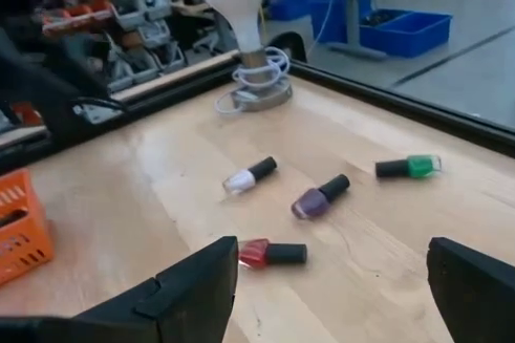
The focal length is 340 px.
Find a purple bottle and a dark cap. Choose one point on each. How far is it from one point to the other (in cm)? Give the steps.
Purple bottle: at (310, 206), depth ≈ 30.8 cm
Dark cap: at (282, 253), depth ≈ 27.0 cm
Difference across the image ≈ 4.3 cm
Depth difference = 30.8 - 27.0 = 3.8 cm
Total distance = sqrt(difference across the image^2 + depth difference^2) = sqrt(4.3^2 + 3.8^2) = 5.7 cm
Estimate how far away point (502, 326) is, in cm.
7.1
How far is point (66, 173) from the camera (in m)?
0.464
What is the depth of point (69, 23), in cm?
168.6
